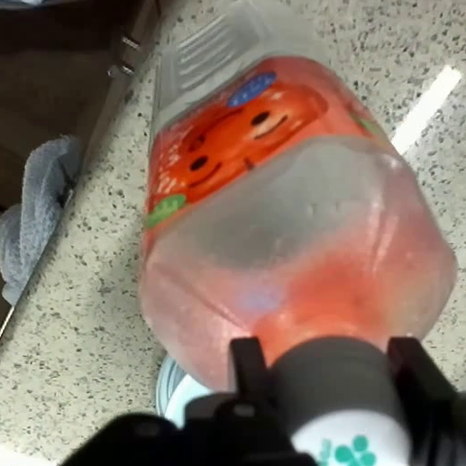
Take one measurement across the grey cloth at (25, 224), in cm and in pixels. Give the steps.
Actual size ≈ 13.8 cm
Edge pixels: (0, 274), (70, 137)
Size in the image = √((70 - 0)² + (274 - 137)²) = 154 px
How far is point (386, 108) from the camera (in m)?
0.42
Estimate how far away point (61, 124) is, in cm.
124.8
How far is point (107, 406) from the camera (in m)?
0.53
